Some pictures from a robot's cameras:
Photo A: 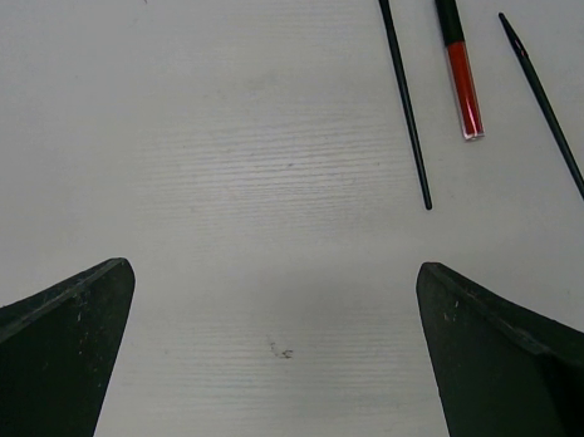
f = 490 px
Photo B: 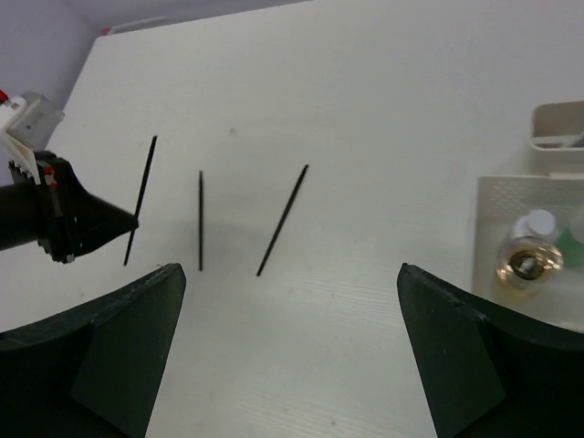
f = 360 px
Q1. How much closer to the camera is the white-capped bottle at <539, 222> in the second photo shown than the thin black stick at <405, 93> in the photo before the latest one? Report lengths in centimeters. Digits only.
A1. 7.2

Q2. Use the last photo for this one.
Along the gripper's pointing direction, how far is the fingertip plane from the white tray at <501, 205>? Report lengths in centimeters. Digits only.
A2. 15.0

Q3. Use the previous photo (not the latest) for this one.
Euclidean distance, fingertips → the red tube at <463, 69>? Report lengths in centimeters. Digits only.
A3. 24.1

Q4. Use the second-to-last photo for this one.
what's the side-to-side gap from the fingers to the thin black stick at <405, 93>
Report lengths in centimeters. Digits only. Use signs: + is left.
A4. -8.1

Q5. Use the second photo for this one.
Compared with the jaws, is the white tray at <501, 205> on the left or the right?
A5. right

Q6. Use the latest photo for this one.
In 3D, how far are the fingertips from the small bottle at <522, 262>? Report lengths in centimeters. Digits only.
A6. 20.9

